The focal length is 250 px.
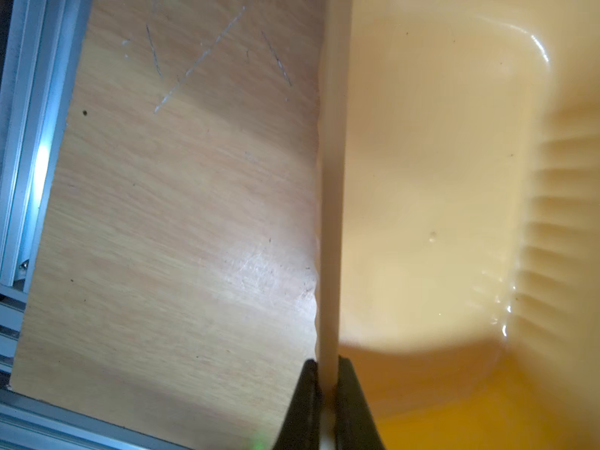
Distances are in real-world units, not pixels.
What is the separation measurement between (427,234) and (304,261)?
0.094m

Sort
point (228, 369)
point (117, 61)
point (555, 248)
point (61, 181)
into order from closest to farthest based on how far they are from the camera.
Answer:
point (555, 248), point (117, 61), point (61, 181), point (228, 369)

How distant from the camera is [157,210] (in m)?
0.197

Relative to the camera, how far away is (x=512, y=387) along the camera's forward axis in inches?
6.91

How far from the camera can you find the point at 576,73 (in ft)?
0.444

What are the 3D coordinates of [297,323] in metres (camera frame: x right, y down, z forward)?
(-0.001, 0.079, 0.217)

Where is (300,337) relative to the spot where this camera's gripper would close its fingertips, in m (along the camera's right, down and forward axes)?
(-0.007, 0.041, 0.126)

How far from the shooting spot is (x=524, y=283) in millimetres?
167

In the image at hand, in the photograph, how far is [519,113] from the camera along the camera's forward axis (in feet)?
0.500

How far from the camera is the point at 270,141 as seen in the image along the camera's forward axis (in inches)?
7.08

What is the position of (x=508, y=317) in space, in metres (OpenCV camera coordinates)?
(0.161, 0.067, 0.179)

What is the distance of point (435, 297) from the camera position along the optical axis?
179 millimetres

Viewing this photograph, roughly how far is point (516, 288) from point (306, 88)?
20.2cm

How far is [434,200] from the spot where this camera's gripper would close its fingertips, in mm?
127

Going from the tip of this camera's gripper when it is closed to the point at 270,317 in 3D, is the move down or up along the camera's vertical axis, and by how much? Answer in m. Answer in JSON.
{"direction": "down", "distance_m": 0.023}

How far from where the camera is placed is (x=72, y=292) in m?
0.218

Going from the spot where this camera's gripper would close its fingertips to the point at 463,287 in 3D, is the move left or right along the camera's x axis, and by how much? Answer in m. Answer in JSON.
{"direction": "right", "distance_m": 0.112}

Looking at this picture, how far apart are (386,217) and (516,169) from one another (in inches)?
3.62

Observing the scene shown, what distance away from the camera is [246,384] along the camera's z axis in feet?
0.774

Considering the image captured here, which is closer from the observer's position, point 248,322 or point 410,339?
point 410,339

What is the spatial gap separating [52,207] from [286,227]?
170 mm

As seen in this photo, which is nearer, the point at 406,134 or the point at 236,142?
the point at 406,134

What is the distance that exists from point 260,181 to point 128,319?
0.515ft

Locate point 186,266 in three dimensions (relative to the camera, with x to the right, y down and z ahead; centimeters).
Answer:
(-8.8, 3.1, 20.8)

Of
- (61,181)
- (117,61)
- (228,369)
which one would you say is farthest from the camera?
(228,369)

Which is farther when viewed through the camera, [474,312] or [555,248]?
[474,312]

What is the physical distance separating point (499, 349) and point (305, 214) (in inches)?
7.21
